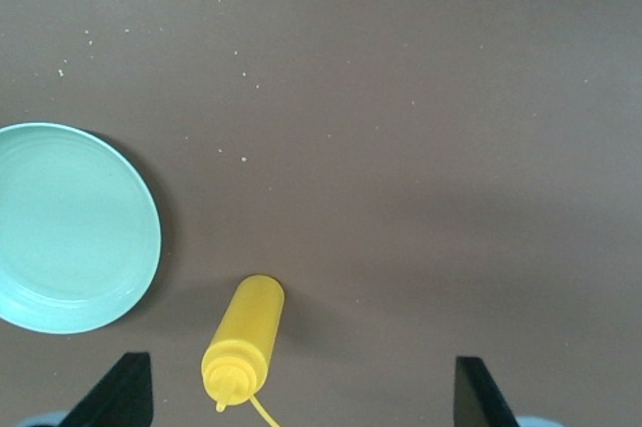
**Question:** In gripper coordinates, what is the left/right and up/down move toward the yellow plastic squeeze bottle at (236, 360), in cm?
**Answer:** 6.1 cm left; 8.8 cm down

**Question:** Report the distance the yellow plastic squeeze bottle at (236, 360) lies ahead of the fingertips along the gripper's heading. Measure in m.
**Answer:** 0.185 m

